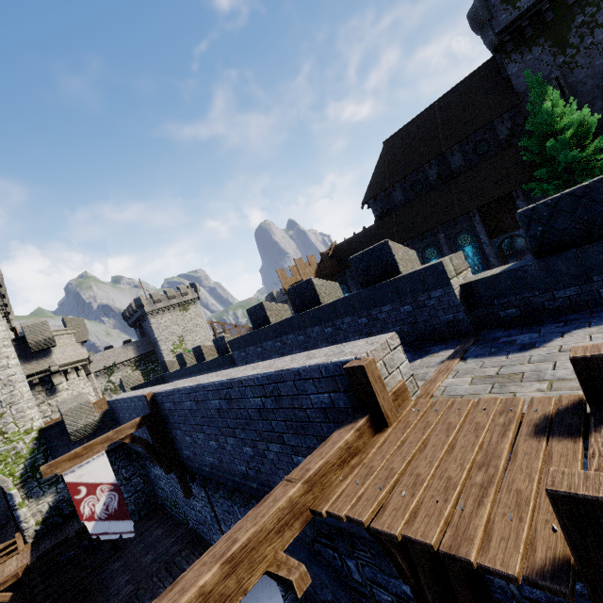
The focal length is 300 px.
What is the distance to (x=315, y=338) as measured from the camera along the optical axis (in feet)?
31.6

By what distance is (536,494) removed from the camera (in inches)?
80.6

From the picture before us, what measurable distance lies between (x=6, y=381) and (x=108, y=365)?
36227 millimetres

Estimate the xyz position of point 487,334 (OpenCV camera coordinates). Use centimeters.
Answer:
(367, 66, 595)

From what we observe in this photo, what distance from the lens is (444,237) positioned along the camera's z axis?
26219 mm

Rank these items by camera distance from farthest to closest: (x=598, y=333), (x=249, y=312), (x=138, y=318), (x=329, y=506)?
(x=138, y=318) → (x=249, y=312) → (x=598, y=333) → (x=329, y=506)

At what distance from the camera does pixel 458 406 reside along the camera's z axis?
3.46 meters

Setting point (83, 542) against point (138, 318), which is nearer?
point (83, 542)

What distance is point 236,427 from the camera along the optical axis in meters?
6.91

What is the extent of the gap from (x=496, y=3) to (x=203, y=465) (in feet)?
113

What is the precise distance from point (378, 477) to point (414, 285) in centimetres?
493

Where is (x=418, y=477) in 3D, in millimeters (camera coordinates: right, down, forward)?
(1011, 1515, 2600)

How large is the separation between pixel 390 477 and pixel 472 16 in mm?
33539

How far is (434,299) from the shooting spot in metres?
6.68

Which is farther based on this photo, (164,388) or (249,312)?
(249,312)

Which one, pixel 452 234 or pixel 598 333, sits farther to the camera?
pixel 452 234

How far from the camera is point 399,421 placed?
146 inches

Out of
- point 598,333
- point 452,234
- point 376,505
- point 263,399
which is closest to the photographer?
point 376,505

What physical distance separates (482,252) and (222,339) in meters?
22.0

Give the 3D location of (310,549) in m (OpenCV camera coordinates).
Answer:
(0.21, 5.78, 7.02)

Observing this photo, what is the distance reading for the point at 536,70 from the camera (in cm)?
2203

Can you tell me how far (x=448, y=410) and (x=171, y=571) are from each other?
14.6 m

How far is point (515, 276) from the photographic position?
5.80 meters
